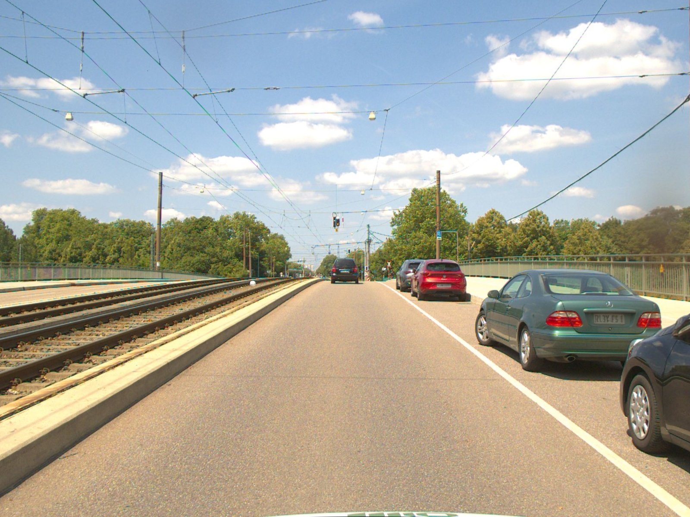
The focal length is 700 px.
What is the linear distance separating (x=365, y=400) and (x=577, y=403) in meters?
2.27

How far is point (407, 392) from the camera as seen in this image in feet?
26.2

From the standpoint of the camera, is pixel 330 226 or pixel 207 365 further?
pixel 330 226

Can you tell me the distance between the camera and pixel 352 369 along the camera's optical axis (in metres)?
9.46

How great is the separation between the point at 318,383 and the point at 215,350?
10.8 feet

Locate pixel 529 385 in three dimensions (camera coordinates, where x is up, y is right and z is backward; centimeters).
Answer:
(-148, 225, -843)

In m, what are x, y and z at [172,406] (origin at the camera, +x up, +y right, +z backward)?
(-1.42, -1.73, -7.04)

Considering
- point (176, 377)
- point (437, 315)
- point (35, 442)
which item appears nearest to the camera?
point (35, 442)

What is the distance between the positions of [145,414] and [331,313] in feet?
39.9

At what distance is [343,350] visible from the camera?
11267 mm

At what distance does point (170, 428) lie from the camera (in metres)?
6.20

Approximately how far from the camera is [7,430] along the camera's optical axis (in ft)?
17.1

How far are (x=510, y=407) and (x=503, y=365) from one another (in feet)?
9.54

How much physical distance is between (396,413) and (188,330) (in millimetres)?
6361

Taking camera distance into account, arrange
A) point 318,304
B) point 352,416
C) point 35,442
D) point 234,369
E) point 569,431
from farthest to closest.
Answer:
point 318,304
point 234,369
point 352,416
point 569,431
point 35,442

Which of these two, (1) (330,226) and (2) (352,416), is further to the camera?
(1) (330,226)

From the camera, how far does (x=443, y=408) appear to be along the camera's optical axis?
282 inches

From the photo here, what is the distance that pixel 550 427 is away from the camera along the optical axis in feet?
20.9

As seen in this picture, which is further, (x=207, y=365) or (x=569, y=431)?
(x=207, y=365)

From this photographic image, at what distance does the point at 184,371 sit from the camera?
915 centimetres

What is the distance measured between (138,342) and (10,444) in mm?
6535

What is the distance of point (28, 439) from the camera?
16.4ft

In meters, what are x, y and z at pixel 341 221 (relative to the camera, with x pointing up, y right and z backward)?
(3.90, -0.40, -76.44)
